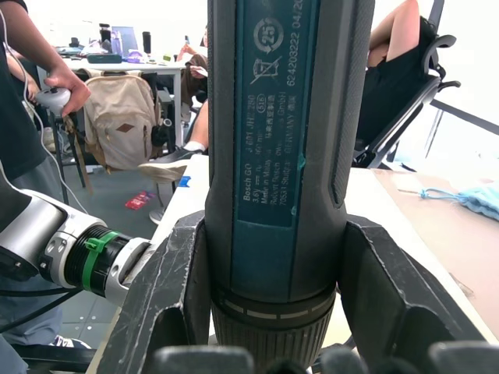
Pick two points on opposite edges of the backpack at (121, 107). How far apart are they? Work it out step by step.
True size ~ 40.6 cm
Endpoints: (120, 169), (122, 72)
Size in the image = sqrt((122 - 120)**2 + (169 - 72)**2) = 97 px
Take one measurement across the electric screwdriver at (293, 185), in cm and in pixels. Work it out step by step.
True size ~ 3.1 cm
Endpoints: (210, 184), (345, 186)
Size in the image = sqrt((345 - 210)**2 + (186 - 184)**2) = 135 px
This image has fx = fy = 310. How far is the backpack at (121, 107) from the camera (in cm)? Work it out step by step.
Distance = focal length * true size / size in the image = 310 * 40.6 / 97 = 129.8 cm
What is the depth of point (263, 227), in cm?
7.1
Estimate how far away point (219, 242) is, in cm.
7.6
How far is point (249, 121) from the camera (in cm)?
6.4
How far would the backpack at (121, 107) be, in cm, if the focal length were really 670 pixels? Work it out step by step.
Distance = focal length * true size / size in the image = 670 * 40.6 / 97 = 280.4 cm
